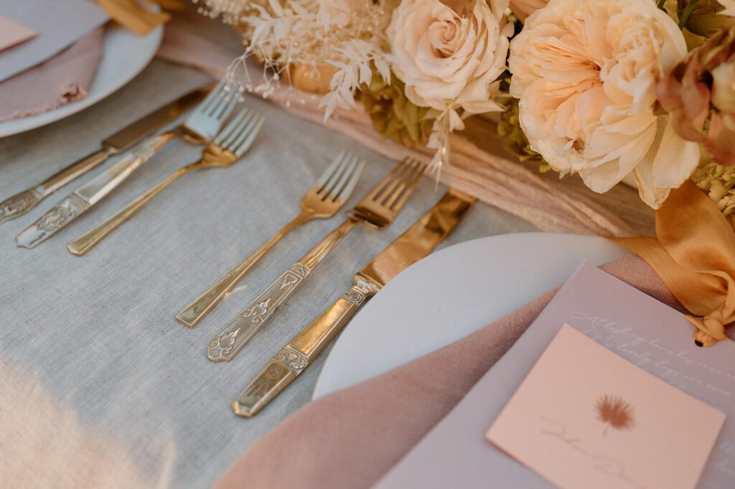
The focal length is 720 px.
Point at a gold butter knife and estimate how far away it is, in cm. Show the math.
Position in the image: (351, 301)
Edges: (237, 414), (464, 193)
Span in pixels = √((464 - 237)² + (414 - 193)²) = 317 px
Actual span ≈ 20.5 cm
Depth = focal length · actual span / span in pixels = 720 · 20.5 / 317 = 46.6 cm
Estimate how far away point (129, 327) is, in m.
0.449
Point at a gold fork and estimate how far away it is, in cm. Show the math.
Position in the image: (296, 274)
Edges: (208, 357), (423, 165)
Span in pixels = √((423 - 208)² + (357 - 165)²) = 288 px
Actual span ≈ 19.7 cm
Depth = focal length · actual span / span in pixels = 720 · 19.7 / 288 = 49.2 cm
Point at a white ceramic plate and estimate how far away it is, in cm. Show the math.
Position in the image: (455, 299)
Edges: (314, 391), (605, 239)
Span in pixels = √((605 - 314)² + (391 - 239)²) = 328 px
Actual span ≈ 20.1 cm
Depth = focal length · actual span / span in pixels = 720 · 20.1 / 328 = 44.1 cm
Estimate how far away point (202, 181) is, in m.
0.555
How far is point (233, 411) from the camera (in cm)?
41.7
